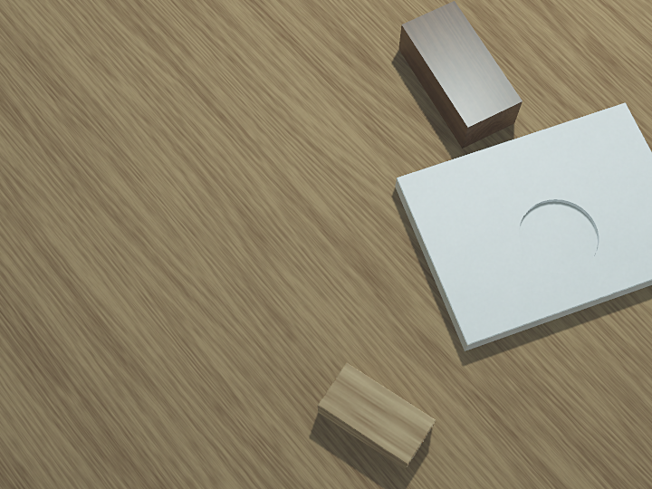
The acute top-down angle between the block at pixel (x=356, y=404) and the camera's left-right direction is 34 degrees.
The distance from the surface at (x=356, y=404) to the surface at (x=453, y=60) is 22.8cm.
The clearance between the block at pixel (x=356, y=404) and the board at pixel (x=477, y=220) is 4.9cm.
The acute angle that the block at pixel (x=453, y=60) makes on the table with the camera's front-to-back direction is 27 degrees.
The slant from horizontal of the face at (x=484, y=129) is 90 degrees.
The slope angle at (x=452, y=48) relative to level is 0 degrees.
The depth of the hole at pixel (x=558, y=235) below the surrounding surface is 0.3cm.
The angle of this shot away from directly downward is 21 degrees.
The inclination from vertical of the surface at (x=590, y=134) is 90 degrees.
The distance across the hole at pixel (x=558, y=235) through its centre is 4.8cm.
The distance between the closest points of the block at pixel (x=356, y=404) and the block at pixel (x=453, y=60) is 16.5cm.
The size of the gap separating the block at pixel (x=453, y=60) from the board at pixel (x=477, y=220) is 1.1cm.
